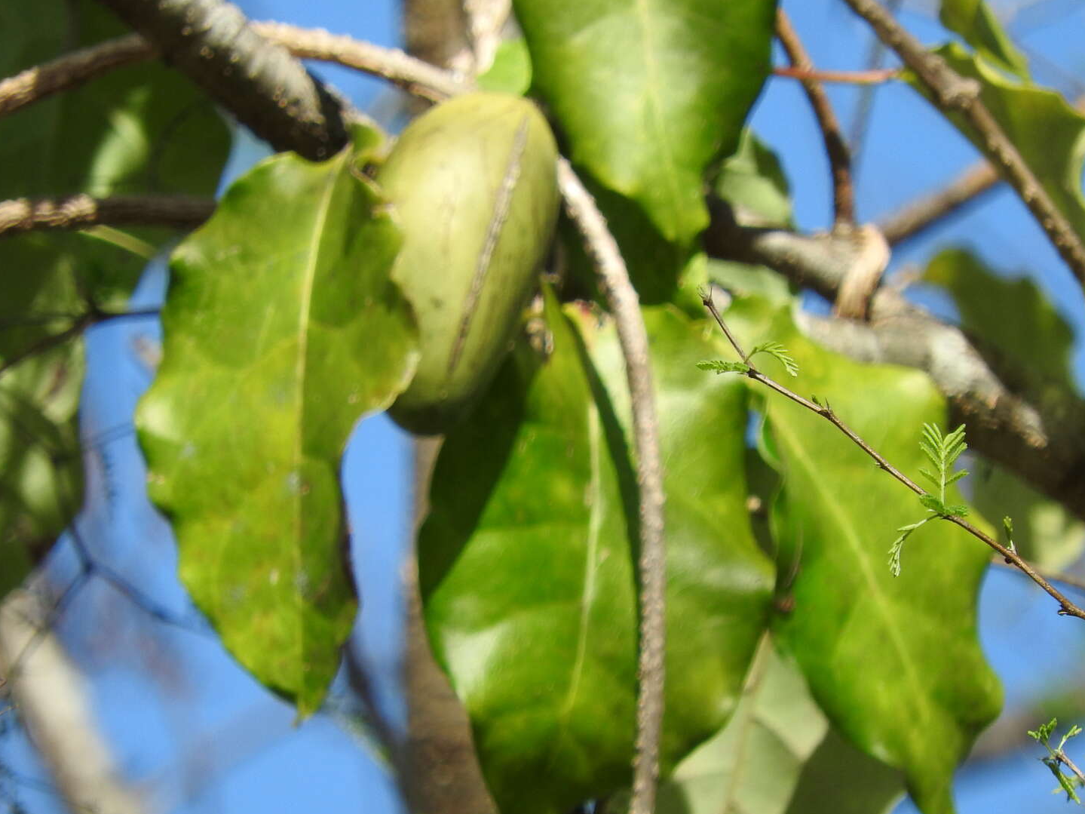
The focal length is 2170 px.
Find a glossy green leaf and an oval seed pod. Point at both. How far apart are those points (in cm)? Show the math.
Glossy green leaf: at (275, 407), depth ≈ 47.3 cm
Oval seed pod: at (467, 243), depth ≈ 46.7 cm
Difference across the image ≈ 5.5 cm
Depth difference = 47.3 - 46.7 = 0.6 cm
Total distance = √(difference across the image² + depth difference²) = √(5.5² + 0.6²) = 5.5 cm
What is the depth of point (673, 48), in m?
0.509
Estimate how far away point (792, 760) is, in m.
0.562
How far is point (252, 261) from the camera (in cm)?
48.5
